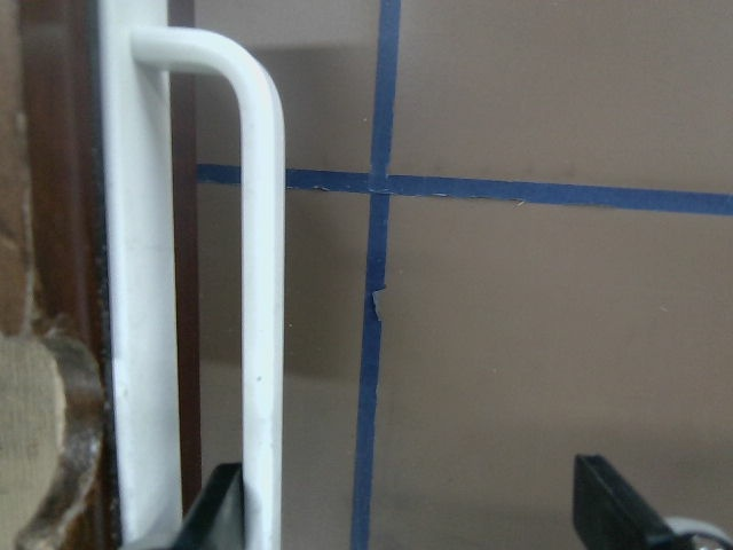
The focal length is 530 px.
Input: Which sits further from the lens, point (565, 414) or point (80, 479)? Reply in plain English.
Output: Point (565, 414).
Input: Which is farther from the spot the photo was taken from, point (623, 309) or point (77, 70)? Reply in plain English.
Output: Point (623, 309) sits farther back.
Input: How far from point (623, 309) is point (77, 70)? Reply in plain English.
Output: Approximately 0.25 m.
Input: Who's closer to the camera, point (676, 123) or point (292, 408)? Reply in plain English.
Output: Point (676, 123), by the look of it.
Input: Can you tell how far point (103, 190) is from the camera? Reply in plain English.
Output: Somewhere near 0.14 m.
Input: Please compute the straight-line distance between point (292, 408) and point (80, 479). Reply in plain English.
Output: Best guess: 0.15 m.
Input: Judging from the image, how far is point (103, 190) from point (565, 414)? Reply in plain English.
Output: roughly 0.24 m
